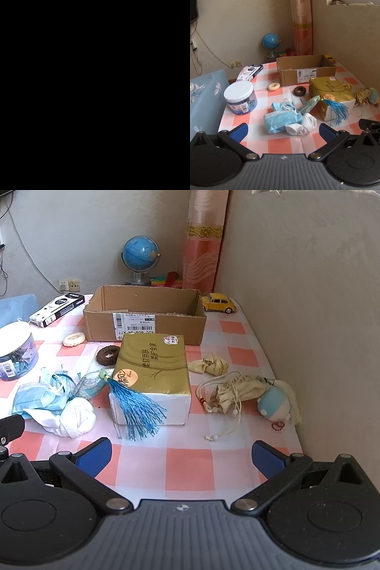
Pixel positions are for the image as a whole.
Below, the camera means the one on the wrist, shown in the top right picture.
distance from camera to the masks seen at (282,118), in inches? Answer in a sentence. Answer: From where the picture was taken, the masks seen at (282,118) is about 9.2 inches away.
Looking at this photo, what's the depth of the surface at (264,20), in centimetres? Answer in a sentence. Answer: The distance between the lens and the surface at (264,20) is 104.7 centimetres.
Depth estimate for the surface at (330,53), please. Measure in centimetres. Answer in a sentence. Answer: The depth of the surface at (330,53) is 65.9 centimetres.
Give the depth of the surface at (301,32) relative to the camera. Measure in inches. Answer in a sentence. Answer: Measured from the camera, the surface at (301,32) is 32.7 inches away.
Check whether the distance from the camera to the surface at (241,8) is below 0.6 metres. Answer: No
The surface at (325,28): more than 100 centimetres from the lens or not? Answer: No
